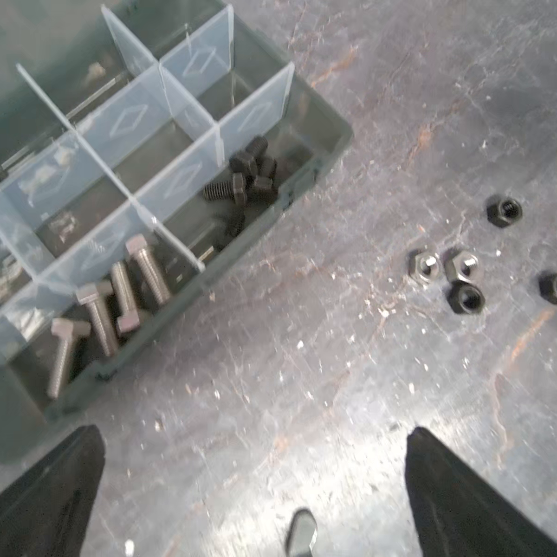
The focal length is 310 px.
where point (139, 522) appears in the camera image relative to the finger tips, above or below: below
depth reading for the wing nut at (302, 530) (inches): 8
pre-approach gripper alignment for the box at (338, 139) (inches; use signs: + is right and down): (3, -3)
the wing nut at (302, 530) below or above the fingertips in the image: below
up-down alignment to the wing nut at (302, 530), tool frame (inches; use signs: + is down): 6
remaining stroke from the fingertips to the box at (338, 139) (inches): 7
